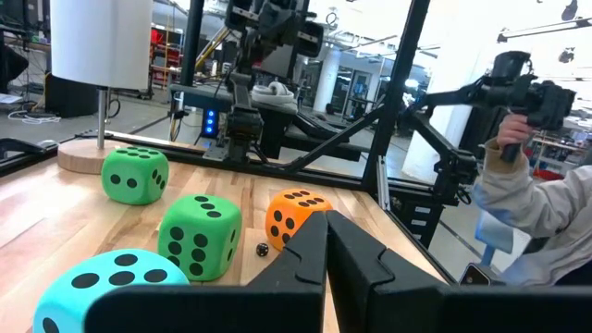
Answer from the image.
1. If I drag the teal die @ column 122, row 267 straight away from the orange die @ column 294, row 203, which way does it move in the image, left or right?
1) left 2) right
1)
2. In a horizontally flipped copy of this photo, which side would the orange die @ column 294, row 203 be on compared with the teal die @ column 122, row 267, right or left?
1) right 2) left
2)
